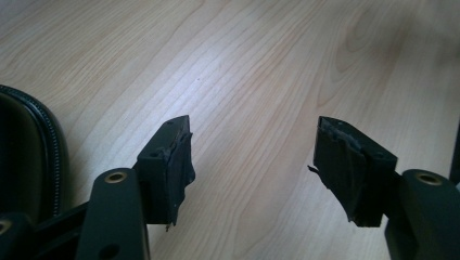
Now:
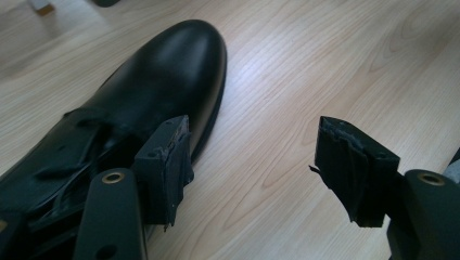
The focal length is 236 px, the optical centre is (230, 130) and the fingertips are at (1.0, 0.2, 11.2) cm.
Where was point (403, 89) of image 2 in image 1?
[365, 122]
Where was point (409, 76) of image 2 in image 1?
[368, 102]
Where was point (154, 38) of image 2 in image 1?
out of view
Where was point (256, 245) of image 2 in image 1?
out of view
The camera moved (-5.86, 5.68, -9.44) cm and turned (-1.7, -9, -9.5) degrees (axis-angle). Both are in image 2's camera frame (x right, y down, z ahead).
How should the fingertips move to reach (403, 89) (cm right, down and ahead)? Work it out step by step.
In image 1: (365, 122)
Lens distortion: small
Corrected for the turn = (365, 122) rotated by (1.7, 9, 9.5) degrees = (419, 142)
Shift in y = 142 - 89 = 53 px
Pixels from centre = 142 - 130 = 12 px
Depth = (focal length * move down - pixels from centre * move ahead) / shift = (236 * 5.68 - 12 * (-9.44)) / 53 = (1340.48 - (-113.28)) / 53 = 1453.76 / 53 = 27.4 cm
Right of the camera ~ 20.3 cm
Down from the camera ~ -4.8 cm
From the fingertips = (right, down, depth) - fingertips = (20.3, -4.8, 27.4) - (1.0, 0.2, 11.2) = (19.3, -5.0, 16.2) cm
Would the fingertips close on that exact spot? no
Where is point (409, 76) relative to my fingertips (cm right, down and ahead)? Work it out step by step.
In image 1: (368, 102)
Lens distortion: small
Corrected for the turn = (368, 102) rotated by (1.7, 9, 9.5) degrees = (427, 120)
Shift in y = 120 - 76 = 44 px
Pixels from centre = 120 - 130 = -10 px
Depth = (focal length * move down - pixels from centre * move ahead) / shift = (236 * 5.68 - (-10) * (-9.44)) / 44 = (1340.48 - 94.4) / 44 = 1246.08 / 44 = 28.3 cm
Right of the camera ~ 21.7 cm
Down from the camera ~ -6.6 cm
From the fingertips = (right, down, depth) - fingertips = (21.7, -6.6, 28.3) - (1.0, 0.2, 11.2) = (20.7, -6.8, 17.1) cm
Would the fingertips close on that exact spot? no
